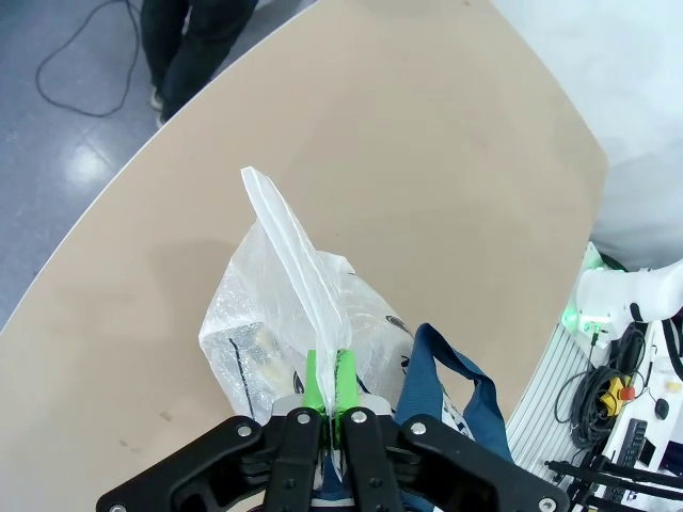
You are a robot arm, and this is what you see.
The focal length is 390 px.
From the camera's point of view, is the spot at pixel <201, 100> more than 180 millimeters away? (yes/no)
yes
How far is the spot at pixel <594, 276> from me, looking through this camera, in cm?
Somewhere near 70.9 centimeters.
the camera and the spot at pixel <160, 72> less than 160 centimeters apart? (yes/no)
yes
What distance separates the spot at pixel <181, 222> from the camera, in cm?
Close to 35.1 centimeters.
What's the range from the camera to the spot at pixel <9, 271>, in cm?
Its depth is about 92.0 centimeters.
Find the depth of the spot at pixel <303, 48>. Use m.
Roughly 0.411 meters.
